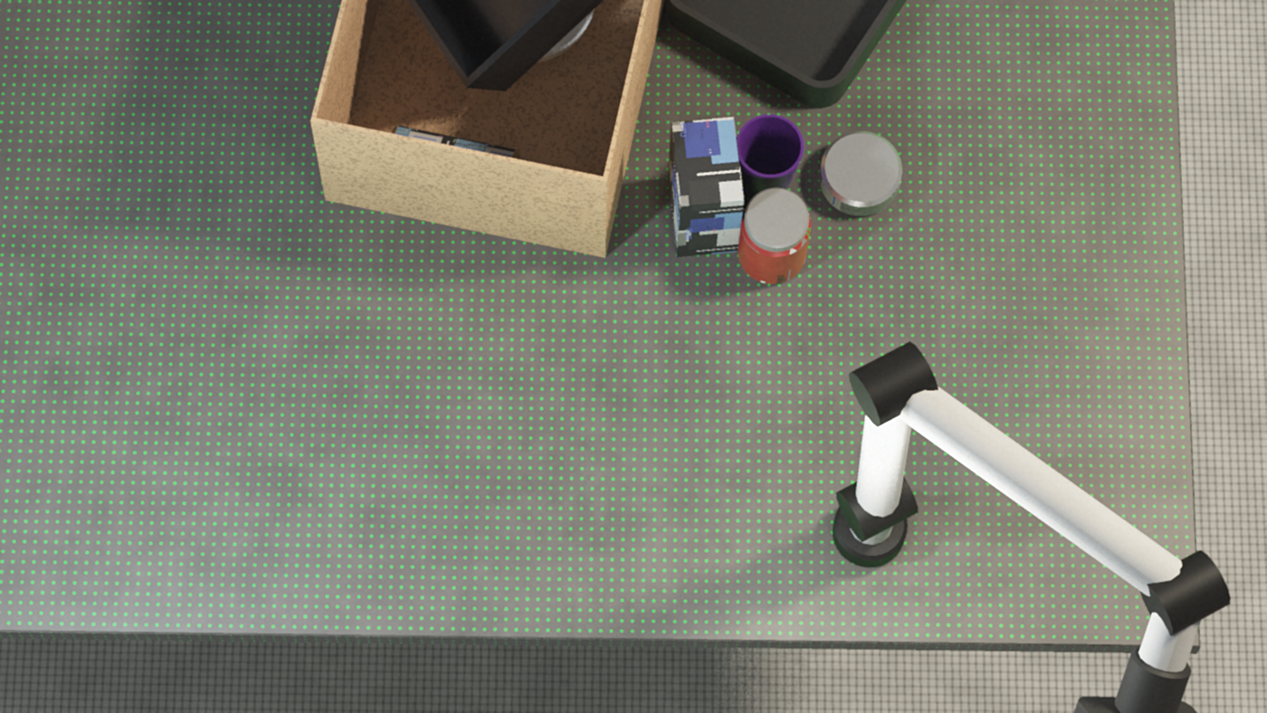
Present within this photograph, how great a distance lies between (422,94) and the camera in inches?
152.02

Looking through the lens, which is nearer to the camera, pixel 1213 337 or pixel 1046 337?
pixel 1046 337

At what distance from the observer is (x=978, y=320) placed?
3.793m

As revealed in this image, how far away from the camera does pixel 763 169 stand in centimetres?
383.8

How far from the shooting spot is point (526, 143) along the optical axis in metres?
3.845

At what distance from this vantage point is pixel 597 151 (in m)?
3.843

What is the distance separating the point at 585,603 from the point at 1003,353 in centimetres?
50.9

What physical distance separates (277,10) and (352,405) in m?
0.451

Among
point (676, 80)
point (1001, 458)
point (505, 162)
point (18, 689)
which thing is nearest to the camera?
point (1001, 458)

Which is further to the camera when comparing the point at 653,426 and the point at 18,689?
the point at 18,689

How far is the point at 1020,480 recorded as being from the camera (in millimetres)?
3288

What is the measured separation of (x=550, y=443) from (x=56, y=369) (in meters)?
0.515

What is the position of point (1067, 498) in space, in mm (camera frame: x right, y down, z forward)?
(391, 128, 3289)

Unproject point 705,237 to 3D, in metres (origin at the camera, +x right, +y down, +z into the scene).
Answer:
(0.074, -0.123, 3.761)

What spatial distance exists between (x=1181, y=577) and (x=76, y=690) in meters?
1.800

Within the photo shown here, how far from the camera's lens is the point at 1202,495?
4.713 meters

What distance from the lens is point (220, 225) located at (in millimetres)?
3815
